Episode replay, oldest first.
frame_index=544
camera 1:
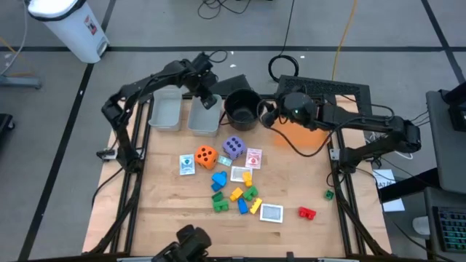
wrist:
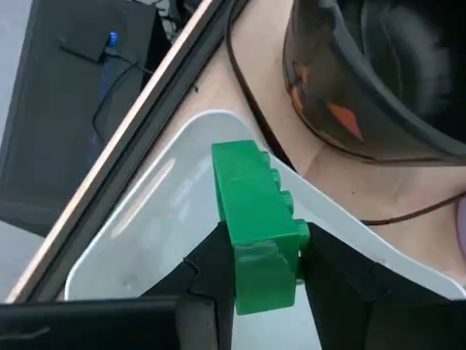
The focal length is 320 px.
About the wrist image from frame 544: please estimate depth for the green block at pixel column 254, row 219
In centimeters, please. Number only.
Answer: 9.3
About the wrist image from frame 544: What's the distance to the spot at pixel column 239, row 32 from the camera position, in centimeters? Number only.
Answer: 25.4
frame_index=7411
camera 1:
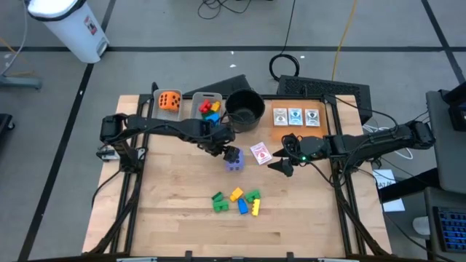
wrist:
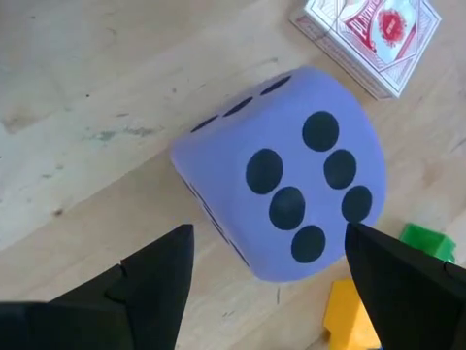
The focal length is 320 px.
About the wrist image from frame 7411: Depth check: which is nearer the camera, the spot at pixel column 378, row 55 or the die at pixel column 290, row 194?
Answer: die at pixel column 290, row 194
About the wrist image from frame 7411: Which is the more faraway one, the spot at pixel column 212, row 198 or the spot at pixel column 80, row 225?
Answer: spot at pixel column 80, row 225
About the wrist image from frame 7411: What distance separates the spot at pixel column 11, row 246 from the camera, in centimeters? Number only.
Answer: 16.3
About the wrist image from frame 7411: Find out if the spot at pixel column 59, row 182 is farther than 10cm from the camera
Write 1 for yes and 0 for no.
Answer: 1
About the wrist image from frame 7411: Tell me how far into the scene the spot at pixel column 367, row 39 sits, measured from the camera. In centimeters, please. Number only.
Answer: 19.7
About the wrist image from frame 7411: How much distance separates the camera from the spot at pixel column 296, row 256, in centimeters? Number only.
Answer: 13.0
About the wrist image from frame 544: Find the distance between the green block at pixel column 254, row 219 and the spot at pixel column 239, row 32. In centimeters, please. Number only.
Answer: 20.6
